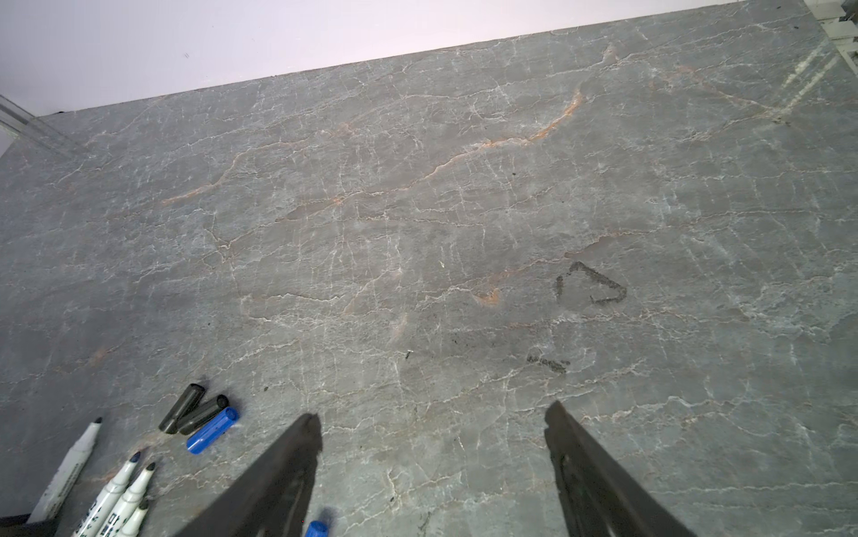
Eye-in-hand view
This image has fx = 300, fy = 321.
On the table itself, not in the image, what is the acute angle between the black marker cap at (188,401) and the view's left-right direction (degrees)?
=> 61 deg
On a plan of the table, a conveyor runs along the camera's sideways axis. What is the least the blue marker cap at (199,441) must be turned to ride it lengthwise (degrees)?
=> 40 deg
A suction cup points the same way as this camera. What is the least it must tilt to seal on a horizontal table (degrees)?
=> 26 deg
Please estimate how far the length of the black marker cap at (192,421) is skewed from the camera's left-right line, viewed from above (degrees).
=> 32 deg
